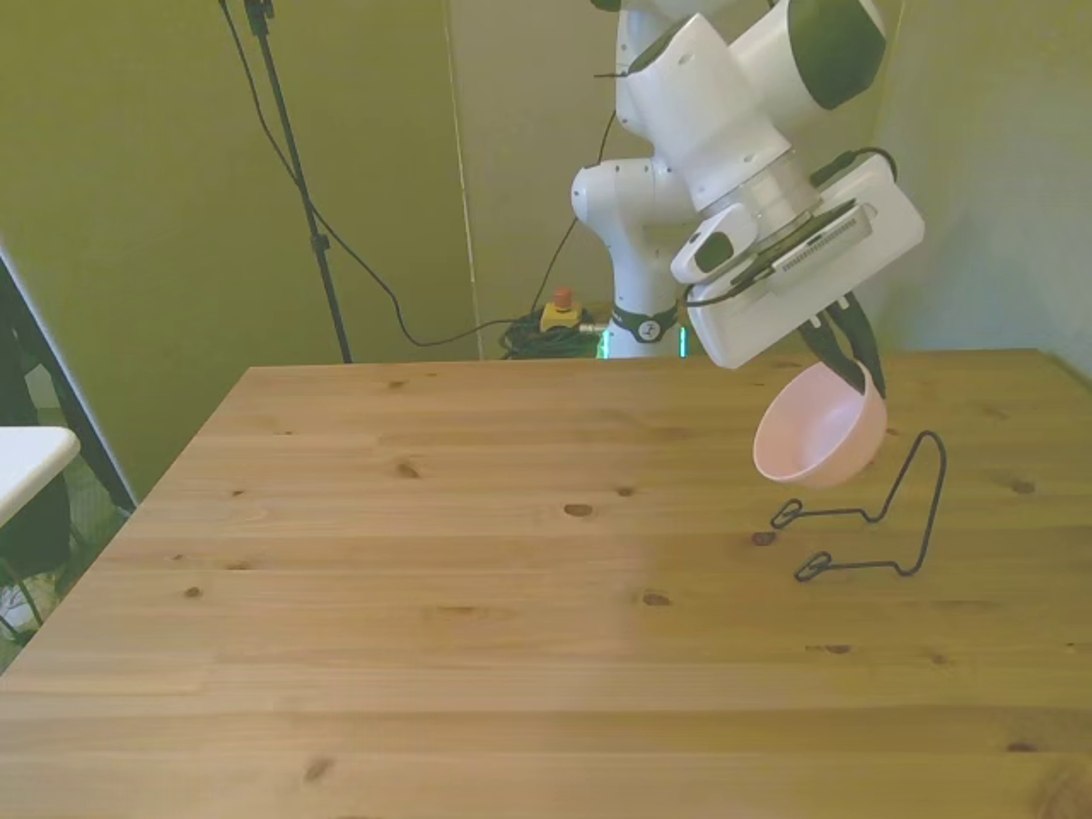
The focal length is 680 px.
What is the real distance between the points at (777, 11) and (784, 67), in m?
0.049
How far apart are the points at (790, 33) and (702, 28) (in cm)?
7.6
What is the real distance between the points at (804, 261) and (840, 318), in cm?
5.8
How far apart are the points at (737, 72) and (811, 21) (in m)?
0.073
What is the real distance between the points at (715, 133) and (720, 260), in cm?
9.4
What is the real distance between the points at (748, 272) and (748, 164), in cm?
8.3
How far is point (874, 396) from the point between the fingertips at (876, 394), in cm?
1.3
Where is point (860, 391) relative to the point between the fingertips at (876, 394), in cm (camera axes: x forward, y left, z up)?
-0.3, 1.5, 0.3
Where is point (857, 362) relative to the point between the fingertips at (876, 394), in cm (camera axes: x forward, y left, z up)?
-1.7, 2.4, 2.7
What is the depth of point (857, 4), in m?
0.510
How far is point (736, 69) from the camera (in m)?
0.509
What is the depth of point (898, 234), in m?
0.546
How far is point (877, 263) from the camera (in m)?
0.551
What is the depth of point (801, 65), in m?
0.531
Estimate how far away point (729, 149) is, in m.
0.513
